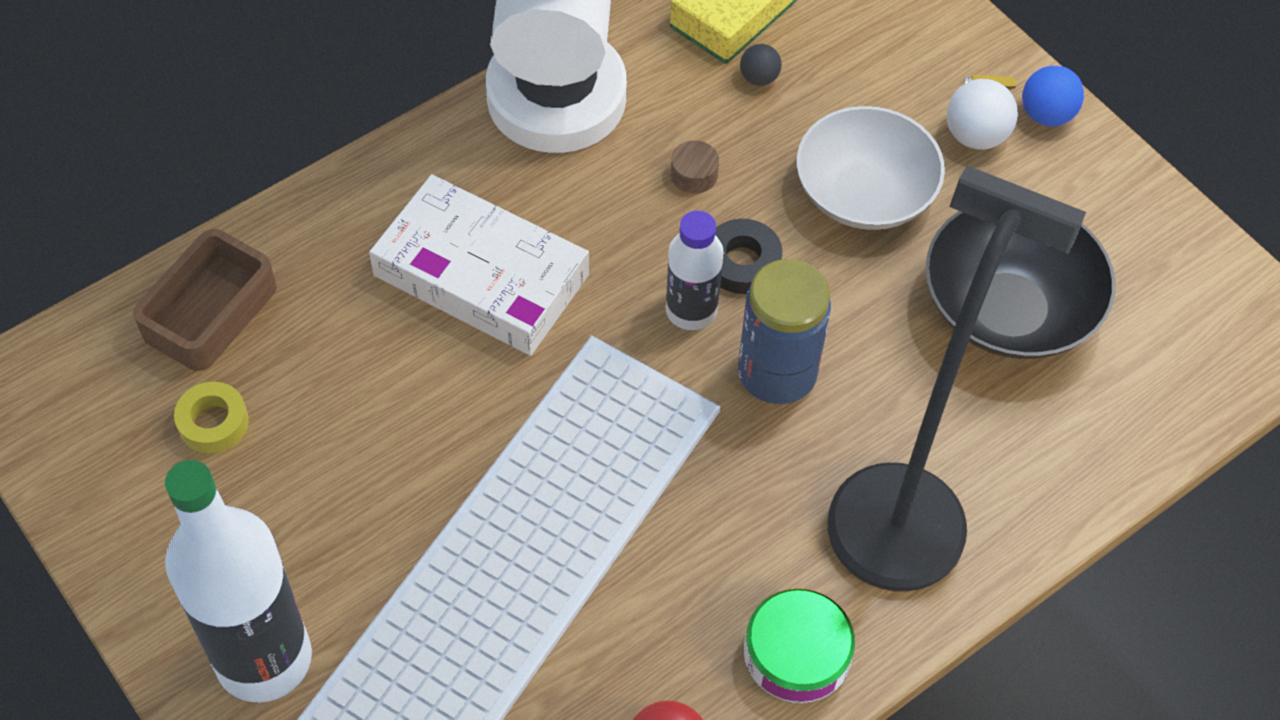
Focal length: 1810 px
Tell me if the bowl at (870, 167) is nearer to the camera than 100 cm. Yes or no?
=> No.
Next, the distance between the ball at (981, 114) and the bowl at (870, 167).
=> 11 cm.
How much farther into the scene does the spot at (927, 699) lie than the ball at (981, 114)?
=> 51 cm.
distance from camera to the spot at (195, 353)?
=> 154 cm.
Depth to the spot at (1187, 508), please.
=> 230 cm.
